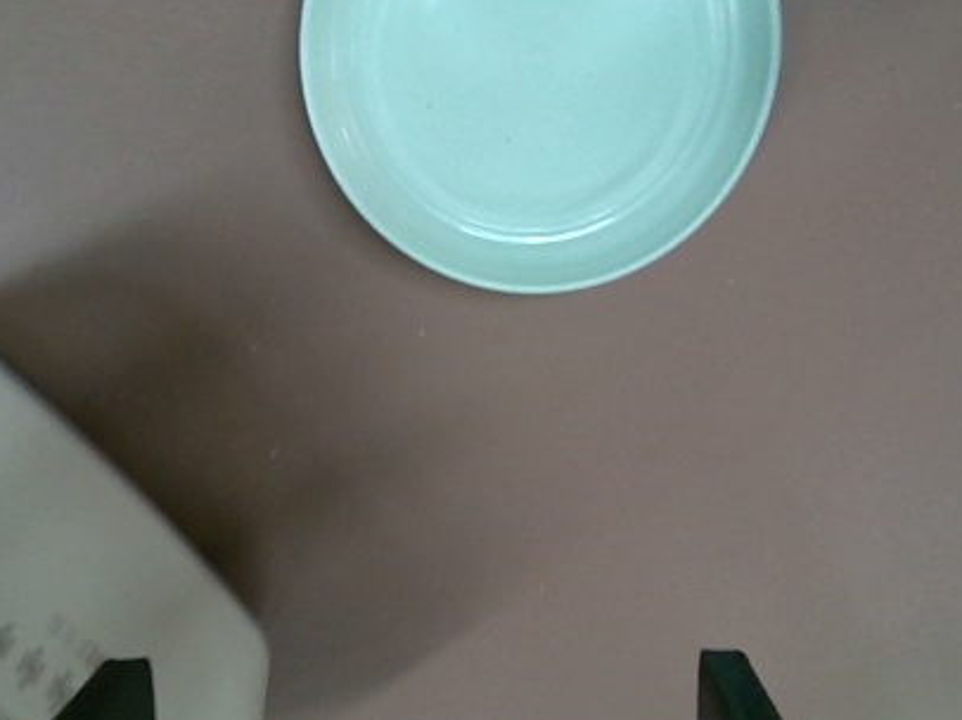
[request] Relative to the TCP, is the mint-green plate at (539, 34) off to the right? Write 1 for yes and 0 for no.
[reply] 1
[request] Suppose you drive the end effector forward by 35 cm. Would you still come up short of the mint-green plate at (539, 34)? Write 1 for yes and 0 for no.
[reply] 0
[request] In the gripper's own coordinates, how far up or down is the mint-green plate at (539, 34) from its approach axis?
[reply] up 16.6 cm
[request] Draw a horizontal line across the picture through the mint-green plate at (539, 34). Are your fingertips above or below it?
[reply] below
